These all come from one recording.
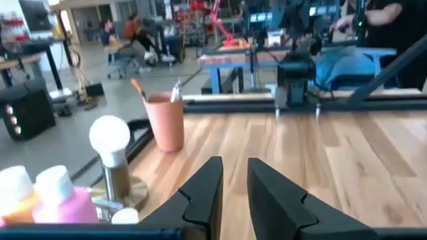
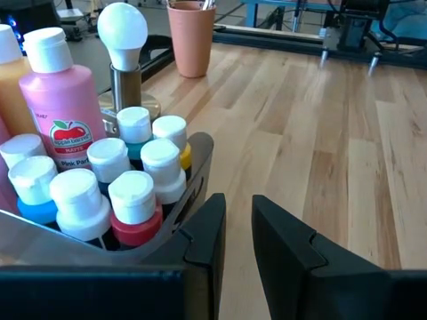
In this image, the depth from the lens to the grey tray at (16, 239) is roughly 20.5 centimetres.
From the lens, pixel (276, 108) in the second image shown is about 47.1 centimetres away.
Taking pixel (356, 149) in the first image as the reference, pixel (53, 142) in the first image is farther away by 231.8 centimetres.
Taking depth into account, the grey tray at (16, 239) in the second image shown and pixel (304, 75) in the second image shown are 54.6 centimetres apart.
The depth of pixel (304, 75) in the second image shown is 58.0 centimetres.
